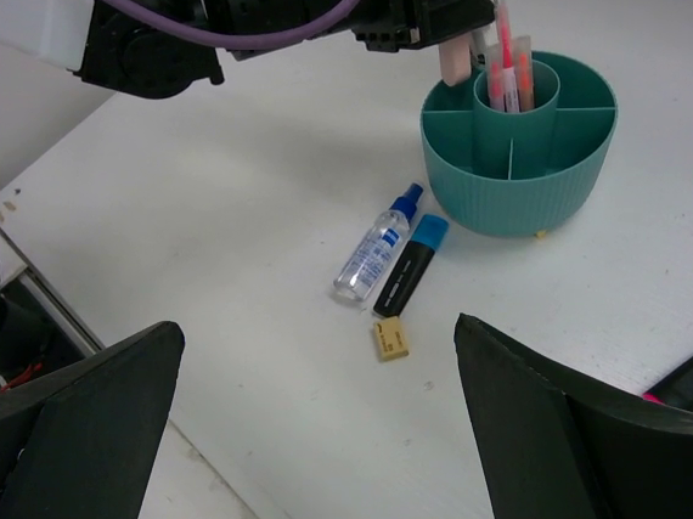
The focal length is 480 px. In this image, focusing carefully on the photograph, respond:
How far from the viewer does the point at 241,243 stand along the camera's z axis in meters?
0.499

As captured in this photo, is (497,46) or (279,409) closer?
(497,46)

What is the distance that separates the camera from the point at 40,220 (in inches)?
23.41

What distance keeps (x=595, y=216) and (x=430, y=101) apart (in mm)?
176

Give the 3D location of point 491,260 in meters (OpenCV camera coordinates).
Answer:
(0.127, 0.001, 0.426)

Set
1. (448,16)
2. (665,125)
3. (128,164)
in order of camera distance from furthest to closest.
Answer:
(128,164) → (665,125) → (448,16)

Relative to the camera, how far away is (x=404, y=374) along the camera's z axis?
390 mm

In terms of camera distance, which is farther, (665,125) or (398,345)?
(665,125)

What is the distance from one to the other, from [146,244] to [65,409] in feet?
1.574

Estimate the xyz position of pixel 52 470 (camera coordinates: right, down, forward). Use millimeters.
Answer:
(-51, 37, 80)

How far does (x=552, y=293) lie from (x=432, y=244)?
10.8 centimetres

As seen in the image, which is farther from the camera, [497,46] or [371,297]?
[371,297]

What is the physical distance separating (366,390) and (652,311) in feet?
0.755

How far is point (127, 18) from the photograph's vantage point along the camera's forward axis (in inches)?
10.60

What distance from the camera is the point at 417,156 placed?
50.7 cm

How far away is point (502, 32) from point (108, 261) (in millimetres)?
453

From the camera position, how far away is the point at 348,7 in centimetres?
30.2

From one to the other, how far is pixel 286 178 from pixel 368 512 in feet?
1.126

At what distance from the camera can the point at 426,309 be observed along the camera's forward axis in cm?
41.6

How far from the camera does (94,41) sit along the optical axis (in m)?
0.271

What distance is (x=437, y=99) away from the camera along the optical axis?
1.385 ft

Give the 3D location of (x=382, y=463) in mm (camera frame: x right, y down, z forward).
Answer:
(27, 154, 358)

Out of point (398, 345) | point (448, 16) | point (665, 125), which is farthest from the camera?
point (665, 125)
